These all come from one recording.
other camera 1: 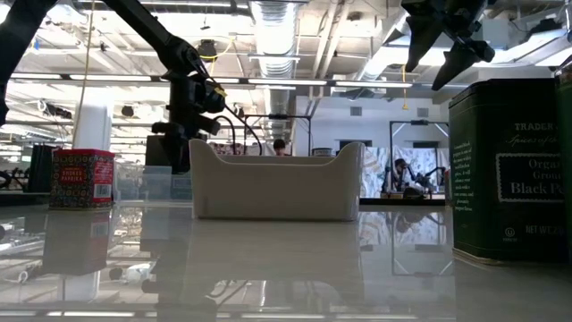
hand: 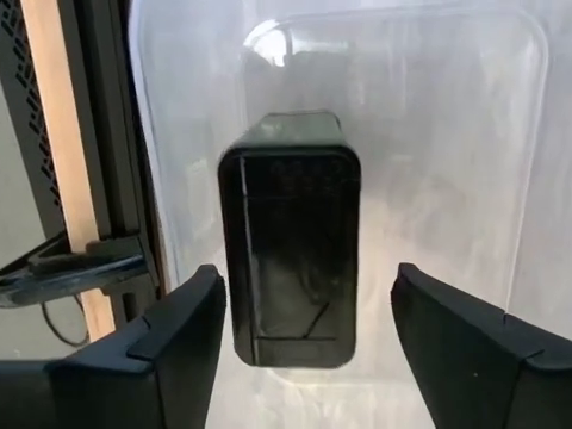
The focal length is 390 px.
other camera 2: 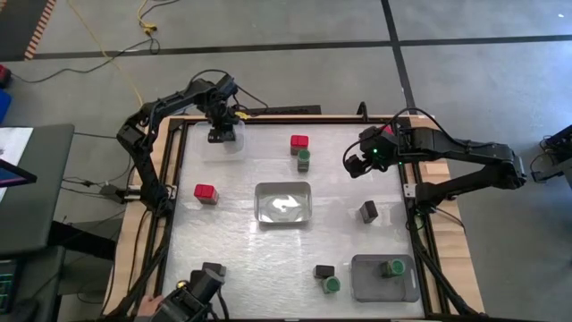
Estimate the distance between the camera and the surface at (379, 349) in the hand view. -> 20.3 centimeters
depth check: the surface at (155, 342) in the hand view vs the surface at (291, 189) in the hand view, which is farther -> The surface at (291, 189) in the hand view
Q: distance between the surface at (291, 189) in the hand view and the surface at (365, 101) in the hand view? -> 9.2 centimeters
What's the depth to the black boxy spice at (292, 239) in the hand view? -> 8.8 centimeters
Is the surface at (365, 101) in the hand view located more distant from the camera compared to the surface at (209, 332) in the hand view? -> Yes
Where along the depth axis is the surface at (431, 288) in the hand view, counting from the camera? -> 8.7 centimeters
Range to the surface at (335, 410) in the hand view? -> 21.9 centimeters
